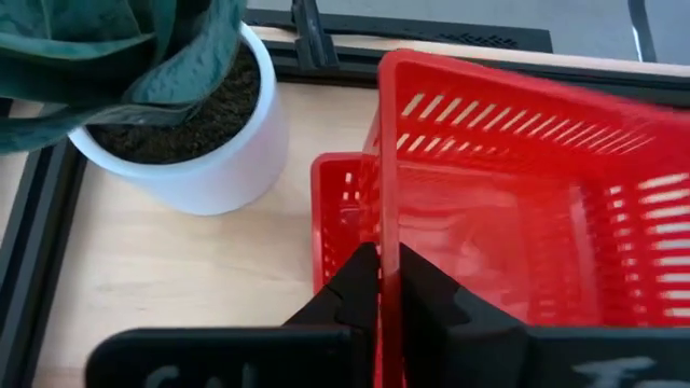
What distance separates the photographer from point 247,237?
22.6cm

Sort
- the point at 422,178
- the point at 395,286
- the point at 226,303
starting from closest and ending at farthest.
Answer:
1. the point at 395,286
2. the point at 422,178
3. the point at 226,303

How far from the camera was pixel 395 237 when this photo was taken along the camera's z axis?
0.091m

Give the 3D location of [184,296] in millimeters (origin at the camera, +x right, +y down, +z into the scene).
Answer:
(-100, 61, 213)

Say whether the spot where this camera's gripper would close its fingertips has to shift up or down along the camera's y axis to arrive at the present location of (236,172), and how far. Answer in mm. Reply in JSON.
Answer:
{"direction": "up", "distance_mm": 32}

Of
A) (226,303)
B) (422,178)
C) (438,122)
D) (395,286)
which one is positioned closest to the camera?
(395,286)

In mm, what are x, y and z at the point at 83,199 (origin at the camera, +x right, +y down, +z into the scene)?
(-171, 2, 223)

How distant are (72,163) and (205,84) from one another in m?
0.196

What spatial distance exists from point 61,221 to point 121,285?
57mm

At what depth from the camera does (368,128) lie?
0.255 m

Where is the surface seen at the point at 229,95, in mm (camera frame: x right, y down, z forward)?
(-61, -52, 178)

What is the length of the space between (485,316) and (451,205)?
12.1 cm

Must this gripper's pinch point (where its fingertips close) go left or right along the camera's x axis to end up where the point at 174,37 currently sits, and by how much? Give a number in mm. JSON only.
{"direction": "left", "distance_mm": 69}

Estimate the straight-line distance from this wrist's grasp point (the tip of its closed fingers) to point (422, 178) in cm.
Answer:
7.8

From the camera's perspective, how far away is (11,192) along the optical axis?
0.218 metres

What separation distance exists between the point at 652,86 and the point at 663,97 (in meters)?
0.011

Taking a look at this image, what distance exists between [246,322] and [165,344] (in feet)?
0.630

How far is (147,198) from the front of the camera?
0.746 ft

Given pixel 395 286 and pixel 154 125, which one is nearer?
pixel 395 286

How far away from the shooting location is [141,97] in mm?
97

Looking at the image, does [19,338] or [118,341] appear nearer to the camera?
[118,341]

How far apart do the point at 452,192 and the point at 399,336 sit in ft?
0.366

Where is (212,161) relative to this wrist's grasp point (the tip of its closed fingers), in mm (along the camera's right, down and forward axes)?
(-73, -36, 53)

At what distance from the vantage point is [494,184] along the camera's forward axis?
0.616 feet

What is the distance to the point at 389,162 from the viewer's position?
97 mm

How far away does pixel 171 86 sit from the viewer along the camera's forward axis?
0.092 metres

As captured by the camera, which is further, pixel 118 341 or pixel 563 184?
pixel 563 184
